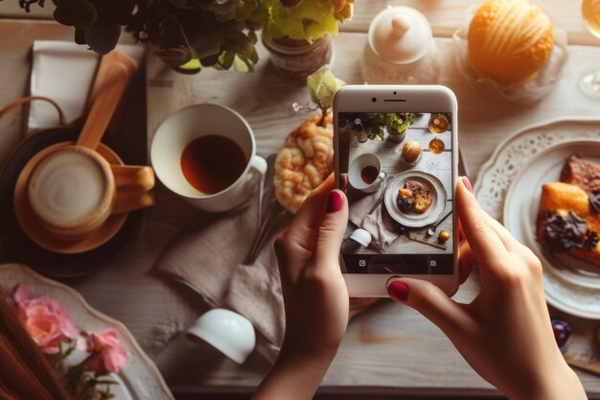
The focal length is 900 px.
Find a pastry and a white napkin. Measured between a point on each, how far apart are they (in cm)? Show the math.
Pastry: at (303, 162), depth ≈ 77.9 cm
White napkin: at (64, 79), depth ≈ 83.4 cm
Gap in the image plane ≈ 23.5 cm
Depth gap = 83.4 - 77.9 = 5.5 cm
Straight-line distance = sqrt(gap in the image plane^2 + depth gap^2) = sqrt(23.5^2 + 5.5^2) = 24.1 cm
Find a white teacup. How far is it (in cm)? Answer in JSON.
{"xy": [196, 129], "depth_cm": 78.6}
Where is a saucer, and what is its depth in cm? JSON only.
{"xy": [38, 228], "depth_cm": 79.5}
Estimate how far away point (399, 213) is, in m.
0.71
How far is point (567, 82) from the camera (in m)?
0.82
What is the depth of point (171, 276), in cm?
80.3
